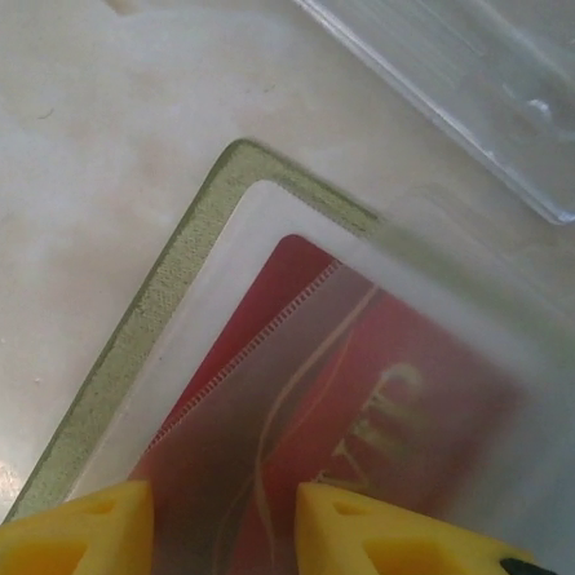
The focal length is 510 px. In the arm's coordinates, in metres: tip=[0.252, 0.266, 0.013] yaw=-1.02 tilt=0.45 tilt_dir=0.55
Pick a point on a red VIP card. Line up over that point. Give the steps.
Red VIP card: at (324, 381)
Going straight down, the gripper lands at: (227, 502)
Gap right in the picture: about 0.018 m
Gap up in the picture: about 0.023 m
Picture right, in the arm's axes = (cos(yaw), sin(yaw)) = (cos(-1.02), sin(-1.02)) = (0.523, -0.852)
Picture up, in the arm's axes = (-sin(yaw), cos(yaw)) = (0.852, 0.523)
Move = gap right * picture right + gap up * picture up = 0.018 * (0.523, -0.852) + 0.023 * (0.852, 0.523) = (0.029, -0.003) m
New position = tip + move = (0.252, 0.266) + (0.029, -0.003) = (0.281, 0.263) m
Length of the move = sqrt(0.029^2 + (-0.003)^2) = 0.029 m
Lined up already (within 0.02 m)? 0.029 >= 0.02, so no
